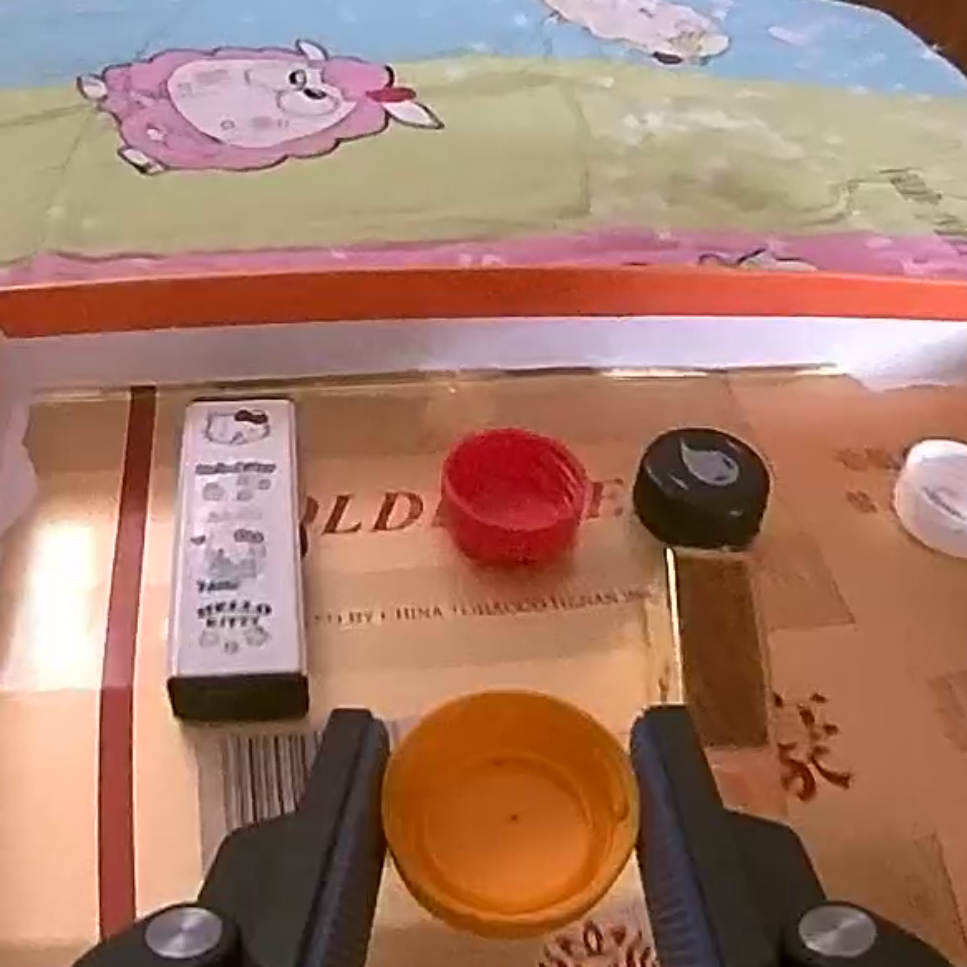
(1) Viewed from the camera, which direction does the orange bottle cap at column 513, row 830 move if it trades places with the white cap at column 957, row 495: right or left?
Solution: Right
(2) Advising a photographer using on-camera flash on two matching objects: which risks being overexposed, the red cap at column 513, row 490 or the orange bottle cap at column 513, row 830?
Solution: The orange bottle cap
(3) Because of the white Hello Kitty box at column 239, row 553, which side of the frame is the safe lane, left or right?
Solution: Right
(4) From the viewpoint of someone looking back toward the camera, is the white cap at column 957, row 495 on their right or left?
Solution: Left
